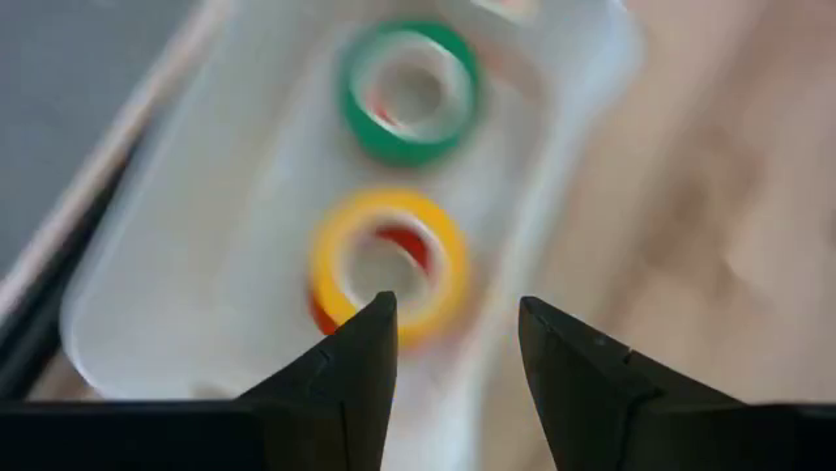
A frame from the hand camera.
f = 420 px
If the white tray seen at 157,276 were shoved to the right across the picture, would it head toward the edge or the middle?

The middle

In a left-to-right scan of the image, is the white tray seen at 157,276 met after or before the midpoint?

Before

